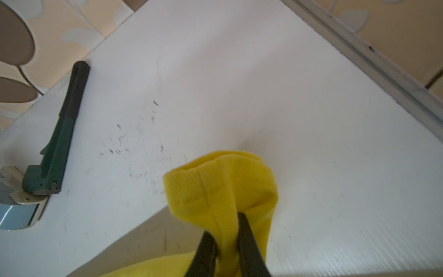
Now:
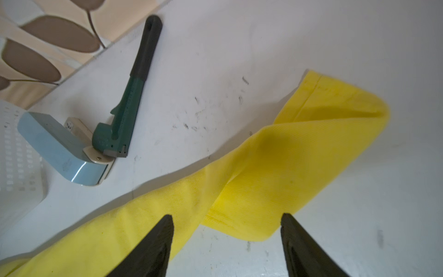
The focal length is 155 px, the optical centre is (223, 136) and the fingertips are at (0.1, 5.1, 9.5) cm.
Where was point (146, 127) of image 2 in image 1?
[78, 160]
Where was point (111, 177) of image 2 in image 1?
[45, 216]
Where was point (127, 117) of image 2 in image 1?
[56, 154]
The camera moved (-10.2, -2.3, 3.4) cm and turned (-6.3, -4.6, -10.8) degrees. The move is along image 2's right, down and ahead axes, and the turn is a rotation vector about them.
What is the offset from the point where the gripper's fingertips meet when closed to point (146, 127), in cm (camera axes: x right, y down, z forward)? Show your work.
Match in image 1: (78, 160)
Lens distortion: small
Corrected for the turn = (78, 160) rotated by (6.3, 4.6, 10.8) degrees = (100, 117)
Parallax in x = 100 - 146 = -46 px
Pixels from centre = 100 - 223 = -123 px
Depth = (focal length * move right - pixels from centre * move ahead) / parallax = (155 * (-10.2) - (-123) * 3.4) / (-46) = (-1581 - (-418.2)) / (-46) = -1162.8 / (-46) = 25.3 cm
Right of the camera: about -12.5 cm
Down from the camera: about -1.3 cm
From the fingertips = (right, down, depth) - fingertips = (-12.5, -1.3, 25.3) - (0.1, 5.1, 9.5) = (-12.6, -6.4, 15.8) cm
Between the fingers? no
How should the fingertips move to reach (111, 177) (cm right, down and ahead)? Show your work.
Match in image 1: (45, 216)
Lens distortion: small
Corrected for the turn = (45, 216) rotated by (6.3, 4.6, 10.8) degrees = (68, 161)
Parallax in x = 68 - 111 = -43 px
Pixels from centre = 68 - 223 = -155 px
Depth = (focal length * move right - pixels from centre * move ahead) / parallax = (155 * (-10.2) - (-155) * 3.4) / (-43) = (-1581 - (-527)) / (-43) = -1054 / (-43) = 24.5 cm
Right of the camera: about -17.9 cm
Down from the camera: about 6.1 cm
From the fingertips = (right, down, depth) - fingertips = (-17.9, 6.1, 24.5) - (0.1, 5.1, 9.5) = (-18.0, 1.0, 15.0) cm
Between the fingers? no
